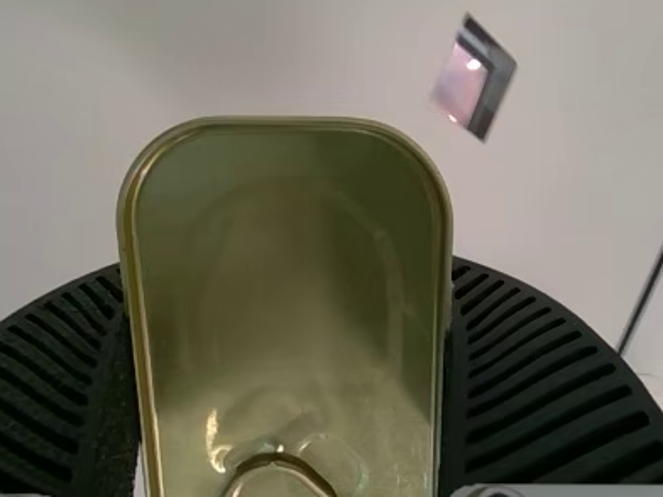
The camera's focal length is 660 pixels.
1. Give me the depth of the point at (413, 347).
11.0 cm
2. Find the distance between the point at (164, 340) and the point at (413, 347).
4.2 cm
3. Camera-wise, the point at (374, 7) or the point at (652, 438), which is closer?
the point at (652, 438)
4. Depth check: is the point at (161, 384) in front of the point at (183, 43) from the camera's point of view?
yes
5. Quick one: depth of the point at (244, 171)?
10.6 cm
